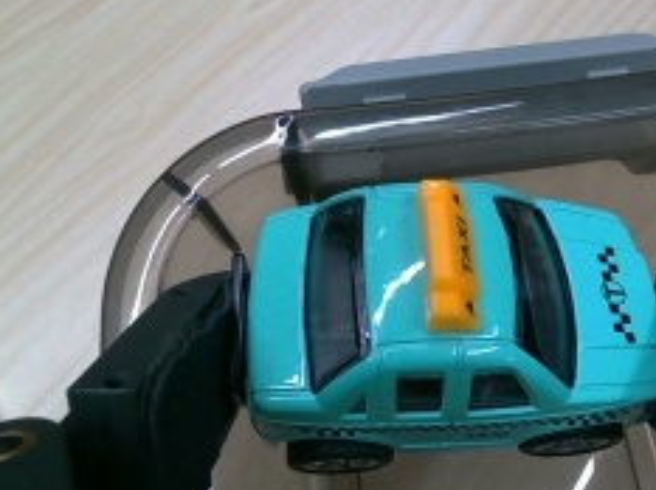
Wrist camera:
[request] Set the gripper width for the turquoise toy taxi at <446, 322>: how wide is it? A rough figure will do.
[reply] 0.04 m
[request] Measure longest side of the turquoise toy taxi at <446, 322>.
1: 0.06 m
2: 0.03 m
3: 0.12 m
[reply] 1
